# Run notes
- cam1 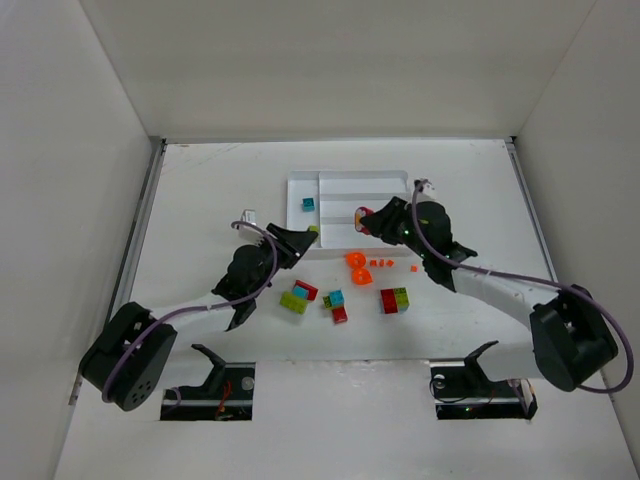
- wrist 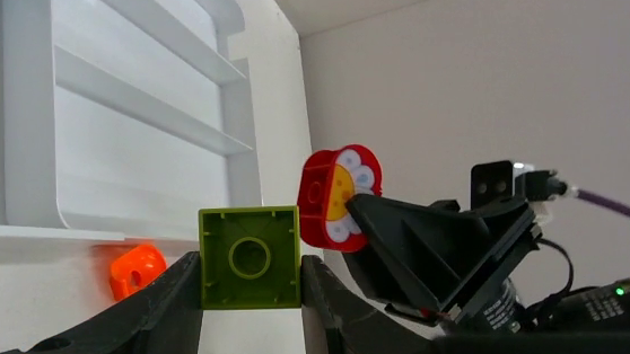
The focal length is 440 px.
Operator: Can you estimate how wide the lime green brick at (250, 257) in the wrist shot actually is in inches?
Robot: 1.2 in
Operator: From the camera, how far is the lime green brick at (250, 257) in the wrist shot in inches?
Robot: 5.8 in
